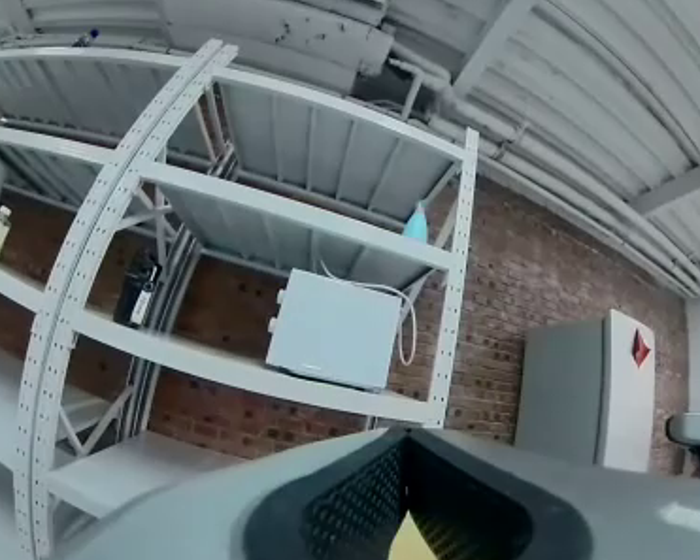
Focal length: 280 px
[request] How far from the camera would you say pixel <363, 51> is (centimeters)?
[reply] Pixel <363, 51> sits about 122.1 centimeters away.
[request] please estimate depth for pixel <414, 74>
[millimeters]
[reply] Estimated at 1250 millimeters.
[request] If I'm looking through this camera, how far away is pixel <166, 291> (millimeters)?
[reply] Approximately 1117 millimeters.
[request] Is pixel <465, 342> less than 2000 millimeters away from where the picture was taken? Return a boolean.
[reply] true
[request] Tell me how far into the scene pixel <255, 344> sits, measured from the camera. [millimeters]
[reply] Maybe 1199 millimeters.
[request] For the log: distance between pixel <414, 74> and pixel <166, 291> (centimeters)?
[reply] Approximately 153.3 centimeters.
